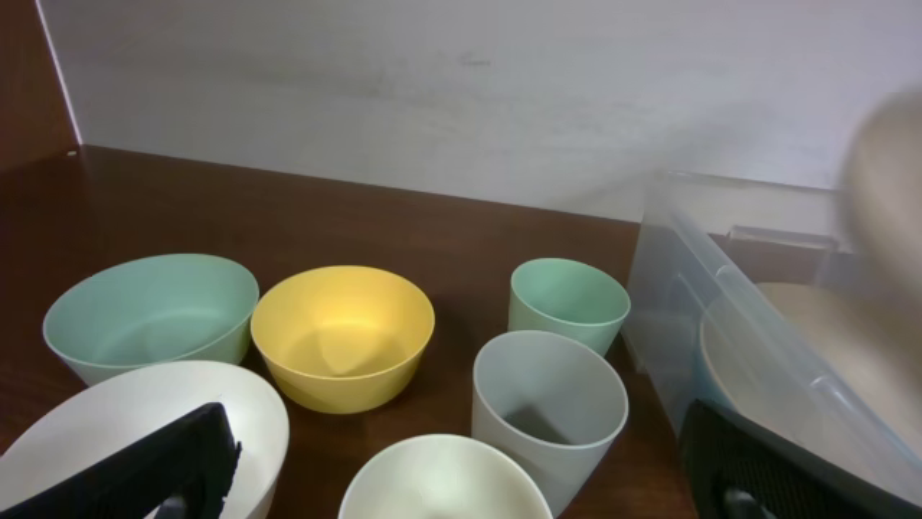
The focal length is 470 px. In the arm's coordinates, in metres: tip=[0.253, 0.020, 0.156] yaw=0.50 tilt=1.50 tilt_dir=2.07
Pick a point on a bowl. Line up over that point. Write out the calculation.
Bowl: pixel (343, 319)
Where the gripper would land: below the image
Offset right in the image ≈ -0.076 m
Offset up in the image ≈ 0.230 m
Image right, in the arm's axes = (cos(yaw), sin(yaw)) = (cos(0.50), sin(0.50)) = (0.878, 0.479)
Image up, in the arm's axes = (-sin(yaw), cos(yaw)) = (-0.479, 0.878)
Move = offset right × image right + offset up × image up = -0.076 × (0.878, 0.479) + 0.230 × (-0.479, 0.878) = (-0.177, 0.166) m
New position = tip + move = (0.253, 0.020) + (-0.177, 0.166) = (0.076, 0.186) m
Length of the move = √((-0.177)² + 0.166²) = 0.243 m
Lined up to begin with (within 0.02 m)? 0.243 ≥ 0.02, so no
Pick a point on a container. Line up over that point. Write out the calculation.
Container: pixel (735, 232)
Where the gripper would land: below the image
Offset right in the image ≈ 0.236 m
Offset up in the image ≈ 0.285 m
Image right, in the arm's axes = (cos(yaw), sin(yaw)) = (cos(0.50), sin(0.50)) = (0.878, 0.479)
Image up, in the arm's axes = (-sin(yaw), cos(yaw)) = (-0.479, 0.878)
Move = offset right × image right + offset up × image up = 0.236 × (0.878, 0.479) + 0.285 × (-0.479, 0.878) = (0.071, 0.363) m
New position = tip + move = (0.253, 0.020) + (0.071, 0.363) = (0.324, 0.383) m
Length of the move = √(0.071² + 0.363²) = 0.370 m
Lined up to begin with (within 0.02 m)? 0.370 ≥ 0.02, so no
